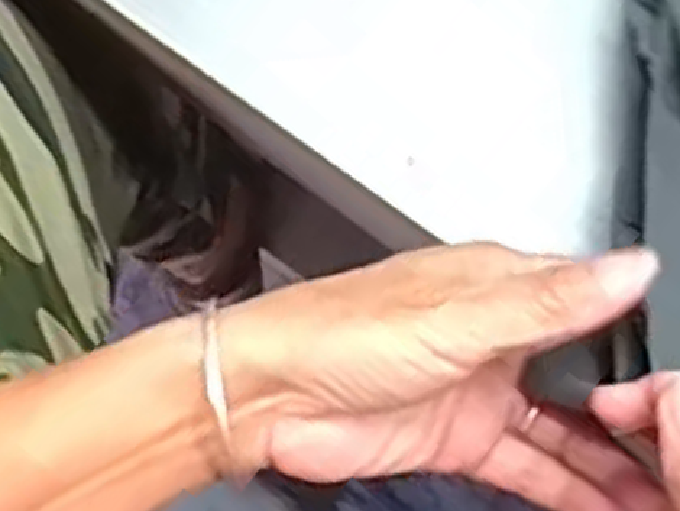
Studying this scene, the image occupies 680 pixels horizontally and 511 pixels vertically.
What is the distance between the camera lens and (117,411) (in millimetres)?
327

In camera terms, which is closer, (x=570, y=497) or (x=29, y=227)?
(x=570, y=497)

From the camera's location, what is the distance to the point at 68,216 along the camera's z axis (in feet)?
1.650

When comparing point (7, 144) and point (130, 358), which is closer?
point (130, 358)

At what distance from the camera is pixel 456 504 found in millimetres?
1086

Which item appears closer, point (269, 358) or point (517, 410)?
point (269, 358)

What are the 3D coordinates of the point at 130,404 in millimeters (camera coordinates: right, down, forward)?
(-57, 41, 327)

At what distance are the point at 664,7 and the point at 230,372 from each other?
181mm

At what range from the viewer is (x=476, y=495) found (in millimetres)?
1078

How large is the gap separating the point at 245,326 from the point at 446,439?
0.076 meters

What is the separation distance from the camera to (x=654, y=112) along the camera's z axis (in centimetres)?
35.2

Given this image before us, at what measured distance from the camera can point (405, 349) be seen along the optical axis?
31.8 centimetres

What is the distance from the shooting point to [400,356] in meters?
0.318

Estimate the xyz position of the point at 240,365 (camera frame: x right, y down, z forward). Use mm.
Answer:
(-27, 30, 324)

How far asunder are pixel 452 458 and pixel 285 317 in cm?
7.6

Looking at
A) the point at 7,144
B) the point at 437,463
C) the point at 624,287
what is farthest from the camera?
the point at 7,144

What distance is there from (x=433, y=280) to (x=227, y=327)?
5.9cm

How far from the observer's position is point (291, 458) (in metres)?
0.339

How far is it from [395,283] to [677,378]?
0.273 ft

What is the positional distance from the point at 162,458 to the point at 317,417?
0.045m

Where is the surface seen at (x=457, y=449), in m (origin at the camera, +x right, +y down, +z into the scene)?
(0.037, 0.060, 0.359)

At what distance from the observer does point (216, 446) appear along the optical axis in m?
0.334

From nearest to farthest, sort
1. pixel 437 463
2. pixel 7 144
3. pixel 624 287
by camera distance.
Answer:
pixel 624 287
pixel 437 463
pixel 7 144
